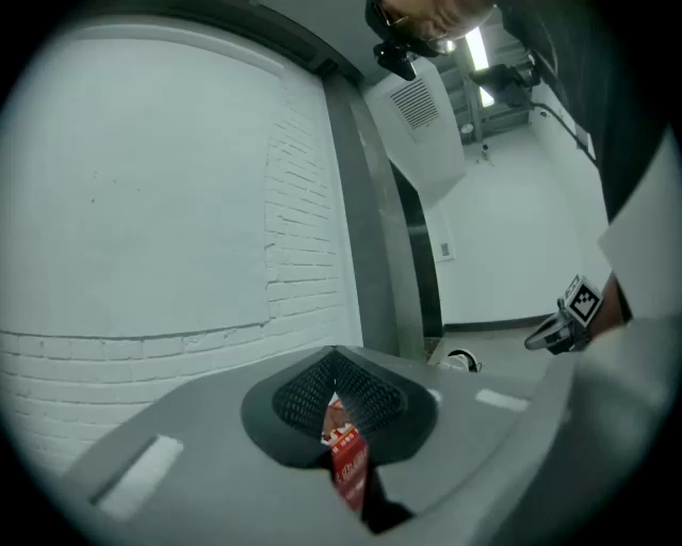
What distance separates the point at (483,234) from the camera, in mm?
2392

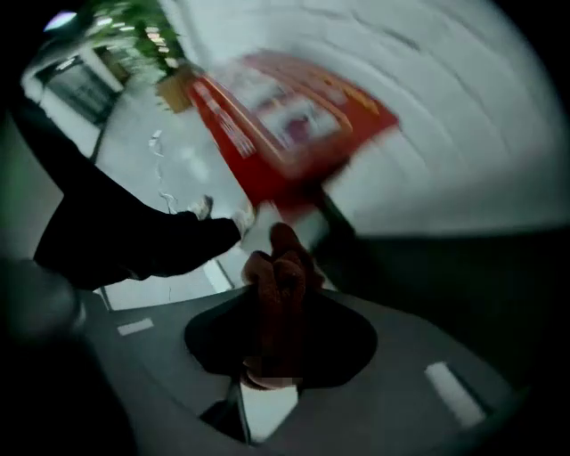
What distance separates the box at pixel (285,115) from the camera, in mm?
122

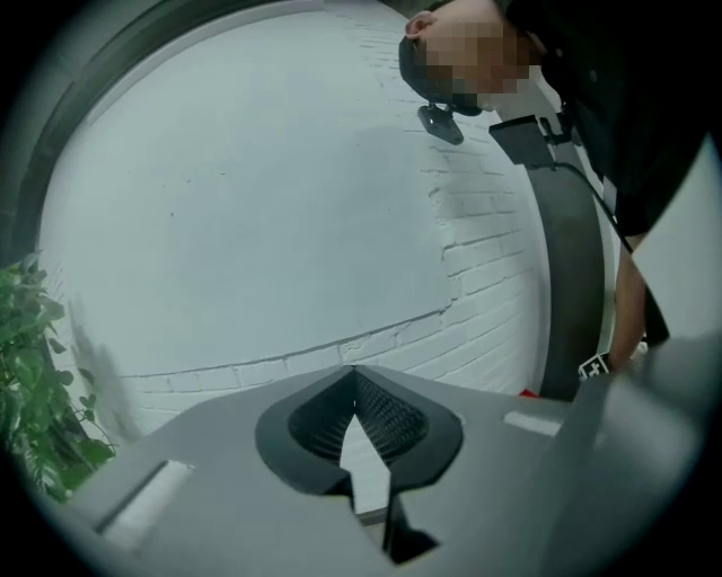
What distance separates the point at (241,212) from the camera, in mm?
277

